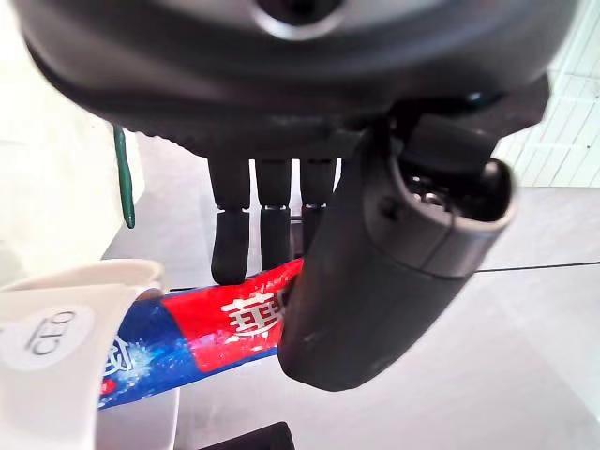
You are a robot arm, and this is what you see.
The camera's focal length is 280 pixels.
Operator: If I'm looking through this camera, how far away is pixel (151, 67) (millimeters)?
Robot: about 40 millimeters
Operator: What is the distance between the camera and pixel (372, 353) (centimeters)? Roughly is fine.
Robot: about 7 centimeters
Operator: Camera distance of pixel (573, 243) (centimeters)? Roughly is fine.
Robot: about 66 centimeters
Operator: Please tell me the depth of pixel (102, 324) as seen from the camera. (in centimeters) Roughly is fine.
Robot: about 8 centimeters
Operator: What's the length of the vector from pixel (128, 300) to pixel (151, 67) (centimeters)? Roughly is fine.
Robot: about 8 centimeters
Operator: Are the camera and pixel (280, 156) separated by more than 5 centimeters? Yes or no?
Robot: yes
